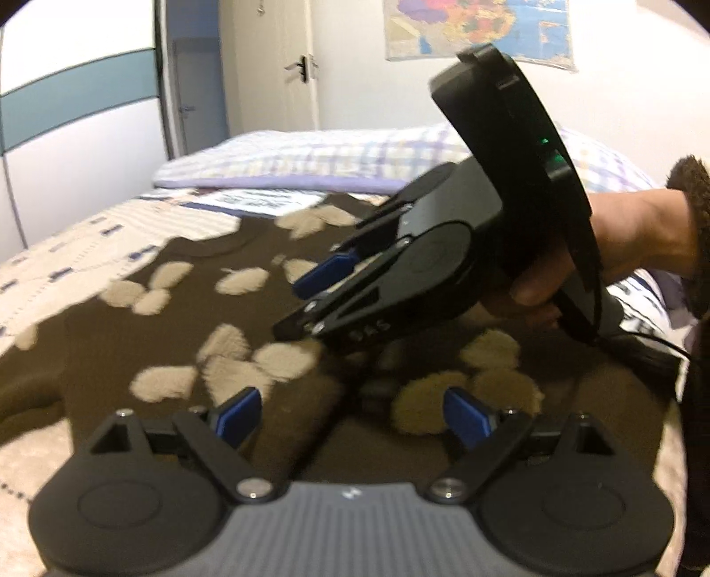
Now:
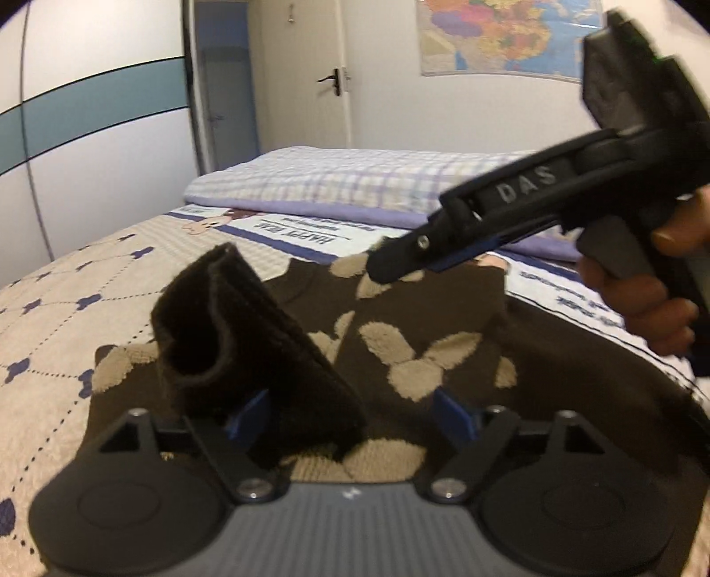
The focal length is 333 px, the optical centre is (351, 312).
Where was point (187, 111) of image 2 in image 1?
[156, 101]
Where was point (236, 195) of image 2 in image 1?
[201, 175]
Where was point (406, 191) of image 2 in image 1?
[356, 158]
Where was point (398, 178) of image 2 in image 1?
[349, 147]
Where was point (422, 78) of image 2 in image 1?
[387, 63]
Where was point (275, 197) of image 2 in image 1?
[237, 174]
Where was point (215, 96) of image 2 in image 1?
[186, 87]
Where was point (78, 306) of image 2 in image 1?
[51, 279]
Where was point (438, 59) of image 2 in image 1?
[403, 44]
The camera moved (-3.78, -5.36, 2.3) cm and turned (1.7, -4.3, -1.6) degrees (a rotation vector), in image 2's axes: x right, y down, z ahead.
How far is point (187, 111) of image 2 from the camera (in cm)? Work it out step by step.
In image 1: (156, 101)
Lens distortion: too large to triangulate
Depth by eye ≈ 129.1 cm
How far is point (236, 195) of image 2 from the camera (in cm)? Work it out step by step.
In image 1: (201, 175)
Lens distortion: too large to triangulate
Depth by eye ≈ 86.3 cm
